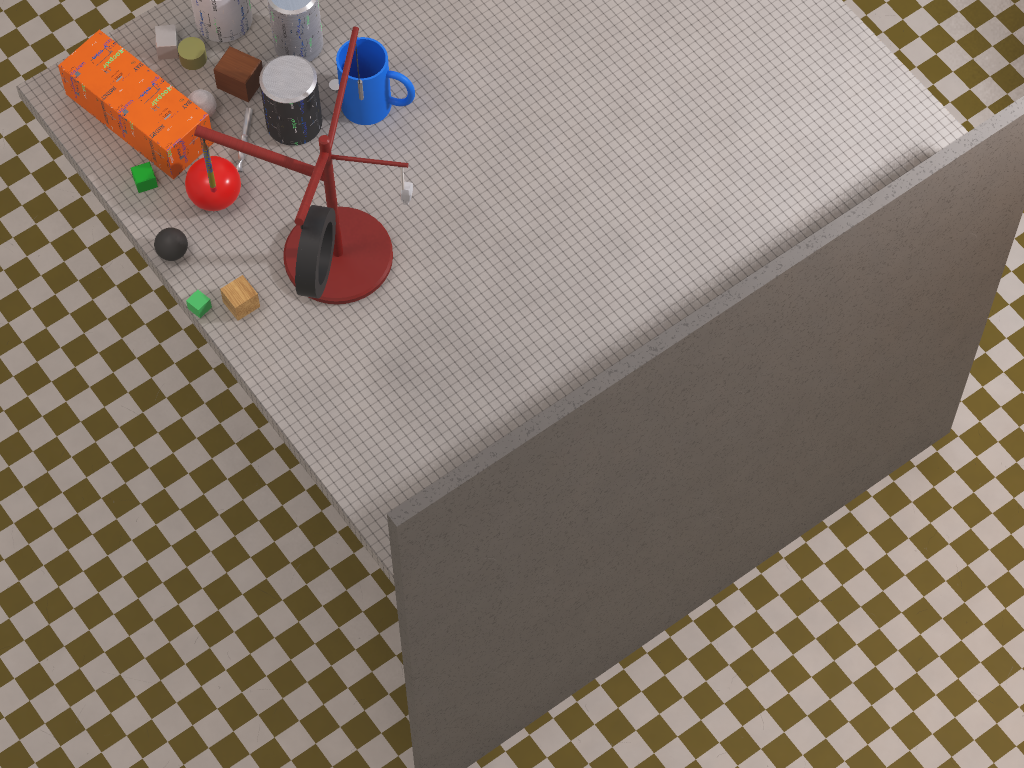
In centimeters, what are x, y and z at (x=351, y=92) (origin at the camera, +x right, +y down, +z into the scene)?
(-20.8, -37.7, 338.7)

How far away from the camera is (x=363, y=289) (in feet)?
10.895

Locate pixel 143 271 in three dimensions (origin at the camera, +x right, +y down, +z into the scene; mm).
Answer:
(-589, -180, 4185)

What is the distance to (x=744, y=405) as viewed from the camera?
335.4cm

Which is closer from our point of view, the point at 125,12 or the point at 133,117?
the point at 133,117

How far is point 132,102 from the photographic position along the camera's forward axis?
11.105 feet

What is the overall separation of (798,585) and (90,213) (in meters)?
1.290

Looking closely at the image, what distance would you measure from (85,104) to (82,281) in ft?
2.524

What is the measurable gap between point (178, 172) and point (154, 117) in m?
0.081

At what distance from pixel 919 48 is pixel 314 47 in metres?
1.313

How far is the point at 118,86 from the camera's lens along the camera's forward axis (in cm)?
339.6

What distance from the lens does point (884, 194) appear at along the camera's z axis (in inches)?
123.15

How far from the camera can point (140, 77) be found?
11.163 ft

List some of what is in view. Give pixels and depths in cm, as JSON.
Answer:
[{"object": "cube", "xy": [199, 303], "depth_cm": 330.3}]

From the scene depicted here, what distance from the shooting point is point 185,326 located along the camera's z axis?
4.139 m

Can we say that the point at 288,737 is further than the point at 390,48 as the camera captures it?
Yes

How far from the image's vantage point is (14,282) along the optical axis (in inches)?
164.42

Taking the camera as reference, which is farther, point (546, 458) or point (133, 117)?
point (133, 117)
